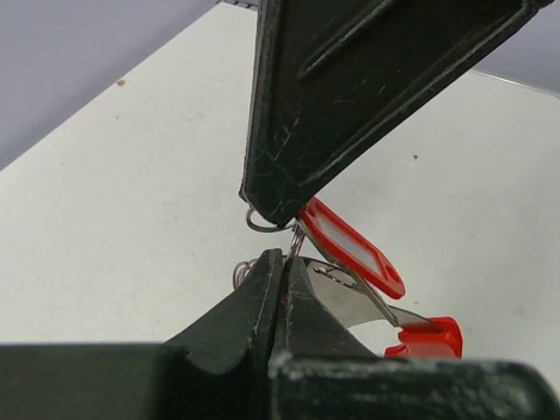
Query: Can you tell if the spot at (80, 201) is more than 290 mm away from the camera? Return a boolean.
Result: True
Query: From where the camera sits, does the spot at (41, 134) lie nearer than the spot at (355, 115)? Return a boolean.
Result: False
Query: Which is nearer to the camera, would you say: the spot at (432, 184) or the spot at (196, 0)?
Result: The spot at (432, 184).
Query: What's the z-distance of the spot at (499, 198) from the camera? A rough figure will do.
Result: Roughly 520 mm.
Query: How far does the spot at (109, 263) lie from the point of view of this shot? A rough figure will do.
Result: Roughly 527 mm.
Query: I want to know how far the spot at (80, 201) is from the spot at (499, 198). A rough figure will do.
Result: Roughly 499 mm.
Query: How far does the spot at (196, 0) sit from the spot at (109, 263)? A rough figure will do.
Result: Roughly 520 mm.
